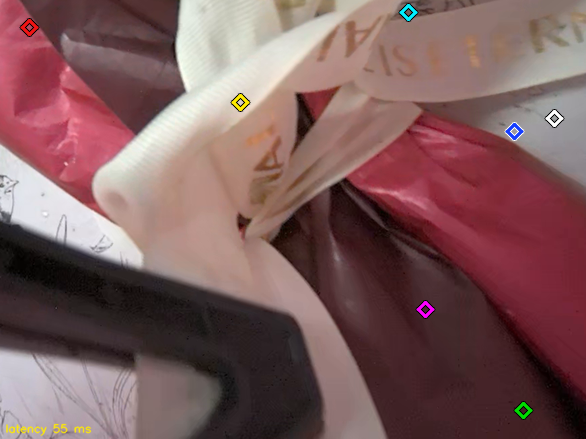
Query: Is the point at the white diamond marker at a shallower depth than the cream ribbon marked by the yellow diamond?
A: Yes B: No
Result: B: No
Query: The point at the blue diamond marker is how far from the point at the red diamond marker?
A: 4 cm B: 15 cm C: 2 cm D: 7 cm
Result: B: 15 cm
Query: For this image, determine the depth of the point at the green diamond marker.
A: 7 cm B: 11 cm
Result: B: 11 cm
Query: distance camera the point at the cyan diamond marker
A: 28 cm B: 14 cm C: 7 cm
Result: B: 14 cm
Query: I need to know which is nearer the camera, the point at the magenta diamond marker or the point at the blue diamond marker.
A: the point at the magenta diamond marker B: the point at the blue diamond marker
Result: A: the point at the magenta diamond marker
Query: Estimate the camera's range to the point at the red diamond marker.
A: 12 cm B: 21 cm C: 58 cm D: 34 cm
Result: A: 12 cm
